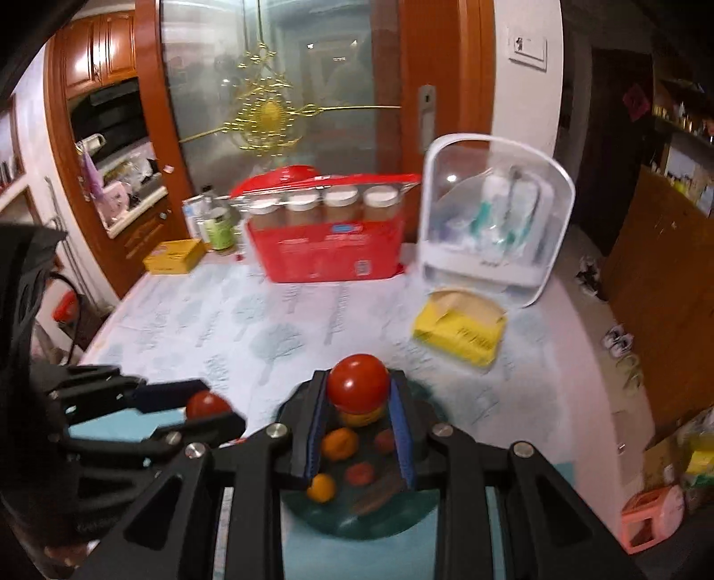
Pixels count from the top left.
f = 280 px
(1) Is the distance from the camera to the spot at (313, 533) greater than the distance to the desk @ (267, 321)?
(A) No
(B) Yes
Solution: (A) No
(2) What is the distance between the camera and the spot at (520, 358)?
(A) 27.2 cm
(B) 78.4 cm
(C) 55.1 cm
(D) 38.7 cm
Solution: (D) 38.7 cm
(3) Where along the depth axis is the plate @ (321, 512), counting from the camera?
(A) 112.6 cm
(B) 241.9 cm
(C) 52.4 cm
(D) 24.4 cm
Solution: (D) 24.4 cm
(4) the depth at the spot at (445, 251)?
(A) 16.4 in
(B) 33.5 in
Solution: (A) 16.4 in
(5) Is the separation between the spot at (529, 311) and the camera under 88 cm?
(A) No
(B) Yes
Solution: (B) Yes
